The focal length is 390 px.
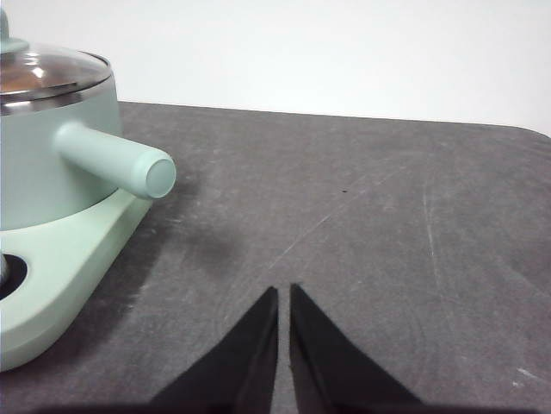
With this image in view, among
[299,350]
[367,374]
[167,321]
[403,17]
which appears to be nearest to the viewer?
[367,374]

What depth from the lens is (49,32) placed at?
66.6 centimetres

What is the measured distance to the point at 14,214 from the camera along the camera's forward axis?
0.265 meters

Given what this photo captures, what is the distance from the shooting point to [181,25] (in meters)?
0.655

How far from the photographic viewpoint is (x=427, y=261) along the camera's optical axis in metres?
0.356

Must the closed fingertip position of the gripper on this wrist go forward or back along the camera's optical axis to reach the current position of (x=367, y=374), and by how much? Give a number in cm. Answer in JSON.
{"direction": "back", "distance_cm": 4.9}

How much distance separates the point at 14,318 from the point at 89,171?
0.327 feet

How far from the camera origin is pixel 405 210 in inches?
16.99

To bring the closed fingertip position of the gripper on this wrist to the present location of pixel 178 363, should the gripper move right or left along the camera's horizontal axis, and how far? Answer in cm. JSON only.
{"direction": "left", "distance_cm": 6.8}

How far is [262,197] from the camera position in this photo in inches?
17.30

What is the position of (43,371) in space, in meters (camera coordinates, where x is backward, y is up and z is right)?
(-0.240, -0.102, -0.147)

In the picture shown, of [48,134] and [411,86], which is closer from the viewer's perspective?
[48,134]

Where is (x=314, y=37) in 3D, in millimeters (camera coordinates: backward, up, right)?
(-654, 282, 54)

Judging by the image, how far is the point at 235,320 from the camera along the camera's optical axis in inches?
11.16

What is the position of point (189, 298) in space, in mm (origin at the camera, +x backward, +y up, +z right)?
(-300, -72, -71)

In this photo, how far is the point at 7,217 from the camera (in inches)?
10.42

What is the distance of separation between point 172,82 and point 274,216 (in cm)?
42.2

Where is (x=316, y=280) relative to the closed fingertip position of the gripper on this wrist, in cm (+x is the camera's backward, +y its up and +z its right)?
(-20.2, -3.3, 2.8)

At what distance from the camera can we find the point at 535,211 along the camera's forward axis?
0.446 metres

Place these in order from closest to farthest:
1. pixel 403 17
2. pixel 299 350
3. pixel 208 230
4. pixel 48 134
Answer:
pixel 299 350, pixel 48 134, pixel 208 230, pixel 403 17

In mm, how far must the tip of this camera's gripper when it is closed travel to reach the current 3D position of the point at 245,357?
44

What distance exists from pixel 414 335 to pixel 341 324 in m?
0.052

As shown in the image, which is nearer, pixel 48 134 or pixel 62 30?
pixel 48 134

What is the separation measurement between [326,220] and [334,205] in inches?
1.27

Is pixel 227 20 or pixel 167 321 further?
pixel 227 20

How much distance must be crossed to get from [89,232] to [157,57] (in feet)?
1.649

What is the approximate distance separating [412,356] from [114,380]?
0.193 metres
